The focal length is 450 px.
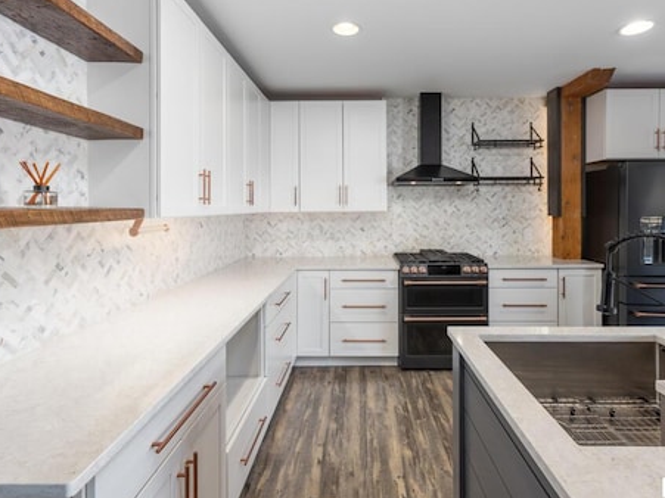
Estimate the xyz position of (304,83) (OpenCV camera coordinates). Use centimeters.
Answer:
(-22, -139, 366)

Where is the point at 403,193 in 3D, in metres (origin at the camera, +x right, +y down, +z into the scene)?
(0.69, -0.53, 4.20)

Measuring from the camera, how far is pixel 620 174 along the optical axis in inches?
128

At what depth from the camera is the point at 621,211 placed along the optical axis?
10.7ft

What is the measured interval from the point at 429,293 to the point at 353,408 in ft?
3.56

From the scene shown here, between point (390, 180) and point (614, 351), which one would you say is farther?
point (390, 180)

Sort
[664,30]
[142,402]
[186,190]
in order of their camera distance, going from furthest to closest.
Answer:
[664,30] > [186,190] > [142,402]

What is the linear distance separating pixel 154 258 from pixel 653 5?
9.63 ft

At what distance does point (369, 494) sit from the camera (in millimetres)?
2164

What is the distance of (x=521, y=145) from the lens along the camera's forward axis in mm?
4037

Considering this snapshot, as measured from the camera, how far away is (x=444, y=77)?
3.44 m

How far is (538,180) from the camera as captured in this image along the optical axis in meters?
4.03

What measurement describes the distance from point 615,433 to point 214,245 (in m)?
2.82

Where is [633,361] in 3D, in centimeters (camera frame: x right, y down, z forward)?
(104, 39, 149)

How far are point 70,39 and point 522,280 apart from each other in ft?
11.0

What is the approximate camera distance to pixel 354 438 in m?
2.66

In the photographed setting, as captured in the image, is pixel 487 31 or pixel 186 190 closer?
pixel 186 190

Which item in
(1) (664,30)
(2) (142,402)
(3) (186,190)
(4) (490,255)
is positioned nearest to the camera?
(2) (142,402)

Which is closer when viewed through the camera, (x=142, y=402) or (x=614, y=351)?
(x=142, y=402)

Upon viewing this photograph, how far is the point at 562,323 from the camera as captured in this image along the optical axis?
3.62 meters

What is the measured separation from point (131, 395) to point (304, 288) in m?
2.60

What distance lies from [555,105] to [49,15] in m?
3.72

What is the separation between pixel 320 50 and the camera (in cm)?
289
